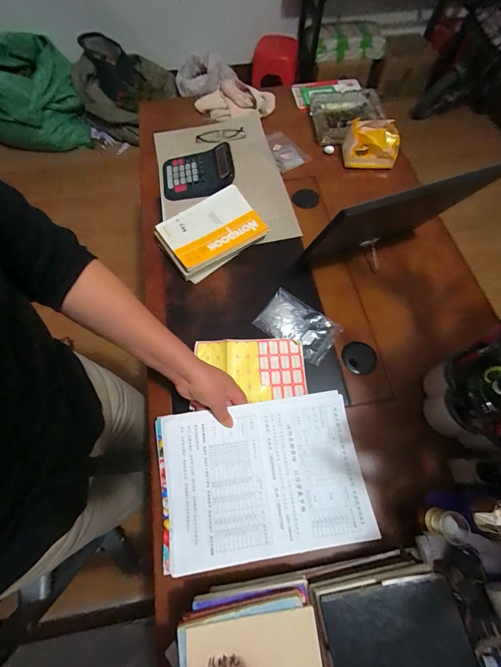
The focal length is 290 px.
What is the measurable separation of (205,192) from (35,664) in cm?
120.7

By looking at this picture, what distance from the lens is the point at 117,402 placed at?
0.582 metres

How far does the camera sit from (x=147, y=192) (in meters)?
0.723

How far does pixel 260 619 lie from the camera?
32.2 centimetres

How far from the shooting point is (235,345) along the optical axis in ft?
1.788

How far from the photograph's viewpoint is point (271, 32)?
1.672 meters

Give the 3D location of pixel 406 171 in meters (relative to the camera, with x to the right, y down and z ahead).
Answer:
(0.367, -0.382, 0.695)

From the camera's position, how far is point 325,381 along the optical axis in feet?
1.735

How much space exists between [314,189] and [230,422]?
582 millimetres

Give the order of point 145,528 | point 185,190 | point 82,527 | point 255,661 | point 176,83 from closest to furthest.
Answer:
point 255,661 < point 82,527 < point 185,190 < point 145,528 < point 176,83

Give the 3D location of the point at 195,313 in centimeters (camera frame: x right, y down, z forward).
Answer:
(-11.3, -4.1, 60.0)

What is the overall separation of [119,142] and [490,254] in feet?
7.067

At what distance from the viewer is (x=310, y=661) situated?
0.310 m

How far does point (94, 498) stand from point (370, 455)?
481 mm

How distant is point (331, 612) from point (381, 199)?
0.504 meters

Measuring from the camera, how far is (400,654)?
0.302 metres

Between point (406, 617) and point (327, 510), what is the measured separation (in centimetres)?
14.0

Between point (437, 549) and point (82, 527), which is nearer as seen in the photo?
point (437, 549)

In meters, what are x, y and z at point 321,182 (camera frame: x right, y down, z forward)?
(0.173, -0.370, 0.719)

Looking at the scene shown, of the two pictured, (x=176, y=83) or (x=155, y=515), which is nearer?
(x=155, y=515)

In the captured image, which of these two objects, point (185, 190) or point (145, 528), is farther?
point (145, 528)

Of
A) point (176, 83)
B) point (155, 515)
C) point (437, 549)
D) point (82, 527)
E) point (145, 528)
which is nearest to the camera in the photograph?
point (437, 549)

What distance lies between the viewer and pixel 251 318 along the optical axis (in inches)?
23.37
